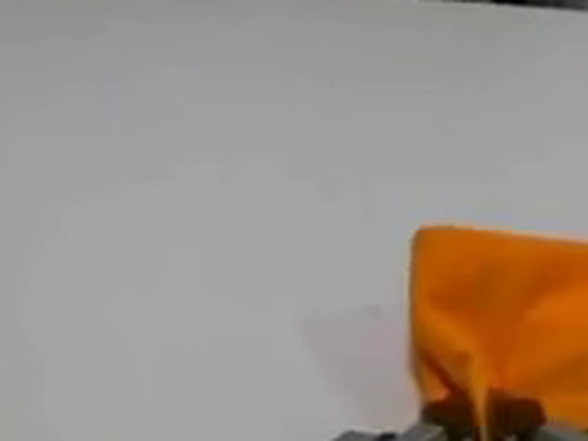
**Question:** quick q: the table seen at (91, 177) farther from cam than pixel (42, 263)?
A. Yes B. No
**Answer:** A.

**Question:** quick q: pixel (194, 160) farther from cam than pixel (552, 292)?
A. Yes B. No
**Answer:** A.

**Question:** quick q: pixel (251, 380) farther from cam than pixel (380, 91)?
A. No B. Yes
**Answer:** A.

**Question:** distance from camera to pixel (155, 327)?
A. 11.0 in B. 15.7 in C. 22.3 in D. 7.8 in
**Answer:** A.

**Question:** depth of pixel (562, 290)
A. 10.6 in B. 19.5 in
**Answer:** A.

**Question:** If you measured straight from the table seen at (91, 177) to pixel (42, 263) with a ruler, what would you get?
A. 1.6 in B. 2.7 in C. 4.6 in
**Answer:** B.

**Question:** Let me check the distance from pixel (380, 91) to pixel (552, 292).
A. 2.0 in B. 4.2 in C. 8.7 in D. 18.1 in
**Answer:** C.

